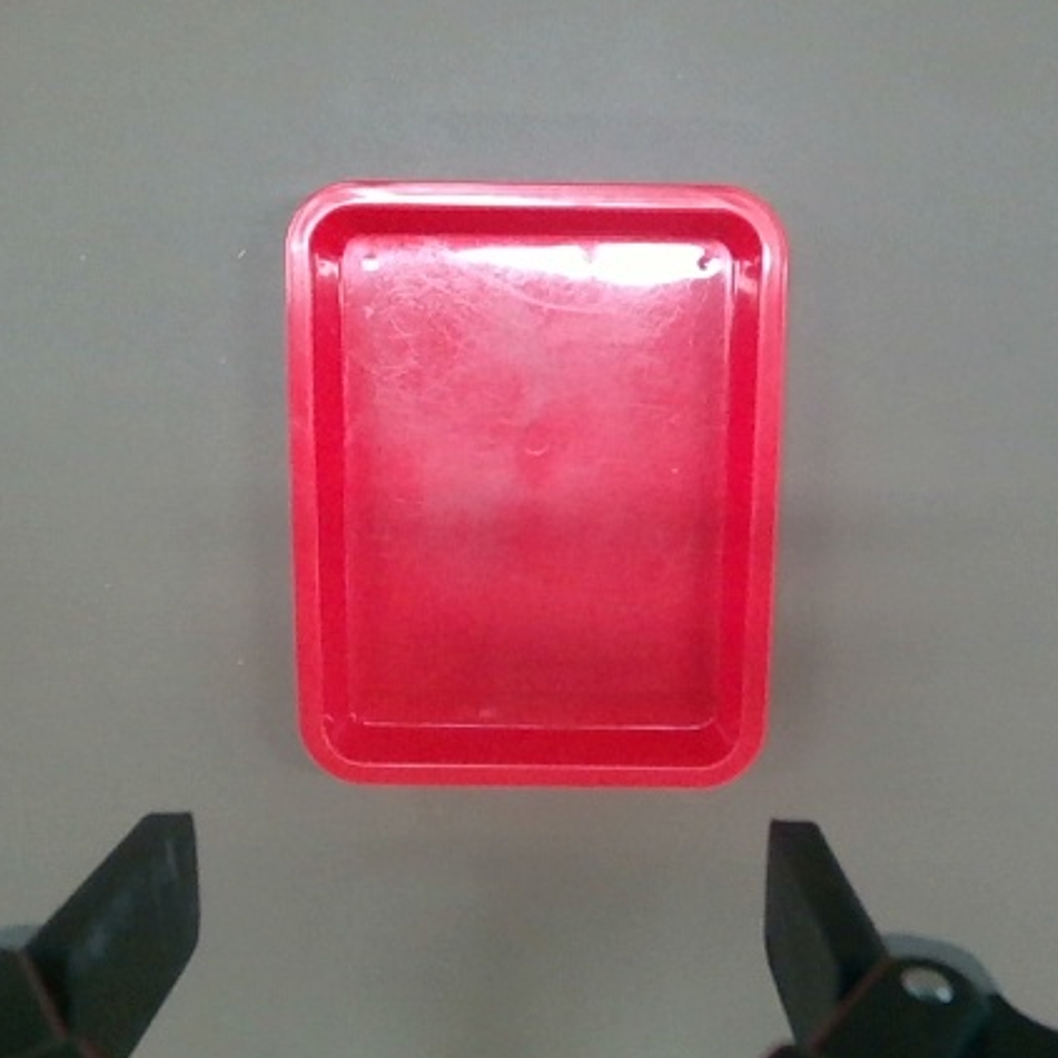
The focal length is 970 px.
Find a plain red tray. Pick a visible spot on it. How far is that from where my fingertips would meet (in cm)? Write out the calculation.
Where the fingertips would meet: at (491, 841), depth ≈ 16.4 cm
Plain red tray: at (535, 372), depth ≈ 54.5 cm
Ahead = object depth − fingertip depth = 54.5 − 16.4 = 38.1 cm
Right of the fingertips ≈ 0.0 cm
Down from the fingertips ≈ -12.4 cm
Distance = √(ahead² + right² + down²) = √(38.1² + 0.0² + (-12.4)²) = 40.1 cm
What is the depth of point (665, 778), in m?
0.549
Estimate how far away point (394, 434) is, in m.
0.550
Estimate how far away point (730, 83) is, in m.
0.523
